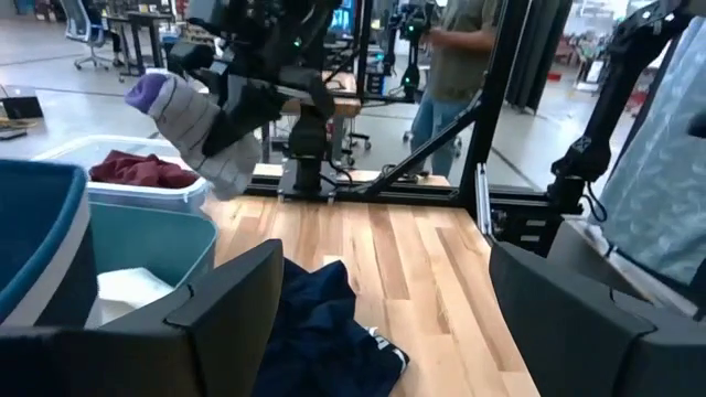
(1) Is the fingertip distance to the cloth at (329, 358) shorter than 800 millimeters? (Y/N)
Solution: Y
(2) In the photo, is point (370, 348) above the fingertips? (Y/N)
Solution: N
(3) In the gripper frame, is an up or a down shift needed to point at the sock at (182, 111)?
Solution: up
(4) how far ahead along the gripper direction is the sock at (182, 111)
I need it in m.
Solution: 0.238 meters
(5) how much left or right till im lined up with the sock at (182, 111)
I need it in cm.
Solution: 17.0 centimeters to the left
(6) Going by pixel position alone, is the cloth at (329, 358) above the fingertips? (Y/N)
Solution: N
